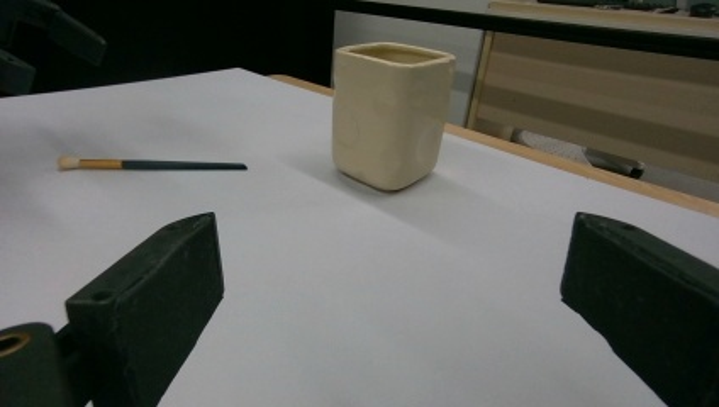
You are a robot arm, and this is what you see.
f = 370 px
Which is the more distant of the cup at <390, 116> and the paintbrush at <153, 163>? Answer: the paintbrush
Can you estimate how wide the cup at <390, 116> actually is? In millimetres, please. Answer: about 95 mm
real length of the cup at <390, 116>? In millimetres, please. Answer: about 135 mm
